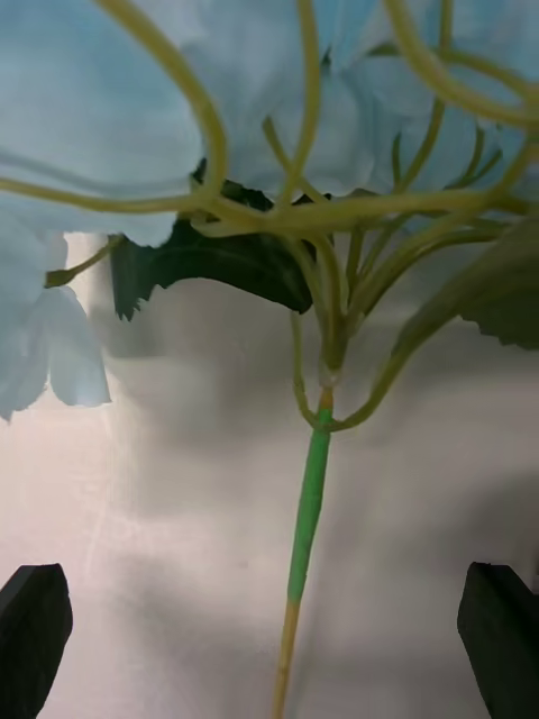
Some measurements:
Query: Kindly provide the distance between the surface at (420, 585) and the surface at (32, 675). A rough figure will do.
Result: They're about 92 millimetres apart.
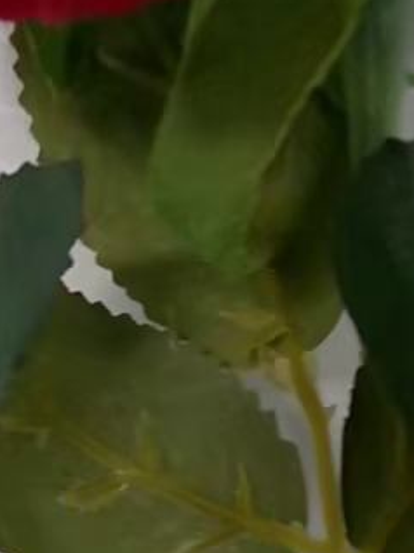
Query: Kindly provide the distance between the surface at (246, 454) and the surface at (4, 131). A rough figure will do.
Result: They're about 54 millimetres apart.
